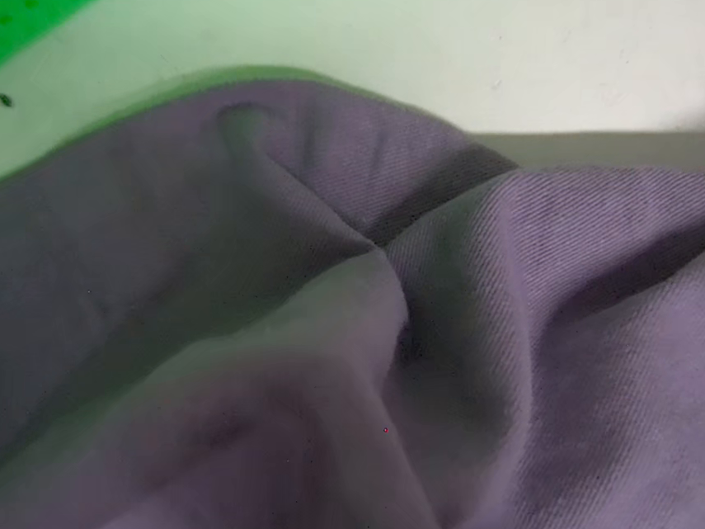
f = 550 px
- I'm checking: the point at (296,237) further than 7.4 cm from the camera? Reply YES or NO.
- YES
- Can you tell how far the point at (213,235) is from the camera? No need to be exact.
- ~18 cm
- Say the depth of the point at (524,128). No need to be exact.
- ~20 cm
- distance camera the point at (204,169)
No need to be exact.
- ~18 cm
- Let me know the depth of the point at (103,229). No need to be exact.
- ~17 cm
